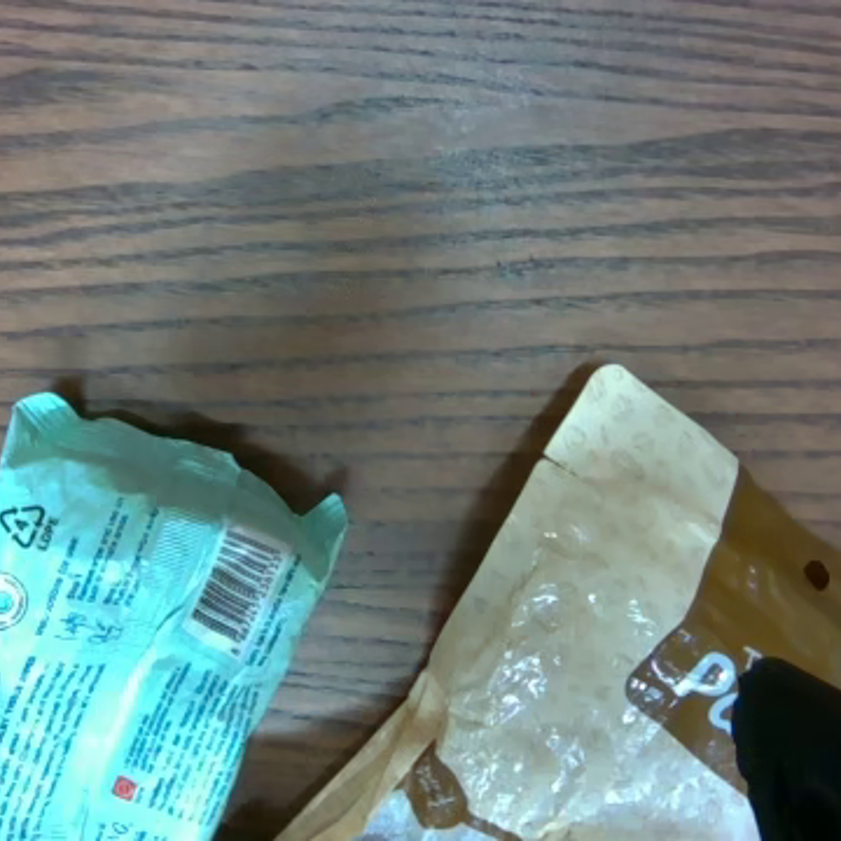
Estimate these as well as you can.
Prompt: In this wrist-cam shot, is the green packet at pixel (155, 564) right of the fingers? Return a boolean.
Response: false

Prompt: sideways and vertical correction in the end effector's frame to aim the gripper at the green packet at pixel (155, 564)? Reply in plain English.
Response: The in-plane displacement from the gripper axis to the green packet at pixel (155, 564) amounts to 4.8 cm to the left and 2.7 cm down.

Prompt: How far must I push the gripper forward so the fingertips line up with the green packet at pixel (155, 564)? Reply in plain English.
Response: 6.6 cm from the fingertips.

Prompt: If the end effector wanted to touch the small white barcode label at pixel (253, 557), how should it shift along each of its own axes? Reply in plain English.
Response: The fingertips will meet the small white barcode label at pixel (253, 557) after a gripper-frame move of 2.7 cm to the left, 2.7 cm down and 6.8 cm forward.

